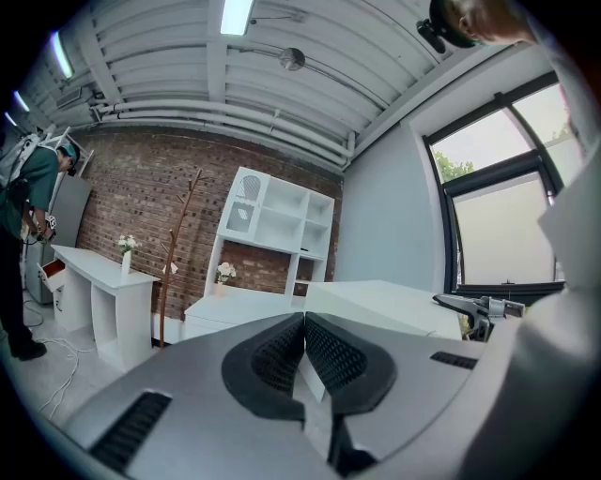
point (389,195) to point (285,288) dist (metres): 1.45
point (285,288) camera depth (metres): 1.52
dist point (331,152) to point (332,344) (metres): 2.12
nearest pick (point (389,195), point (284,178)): point (389,195)
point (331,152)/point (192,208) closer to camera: point (192,208)
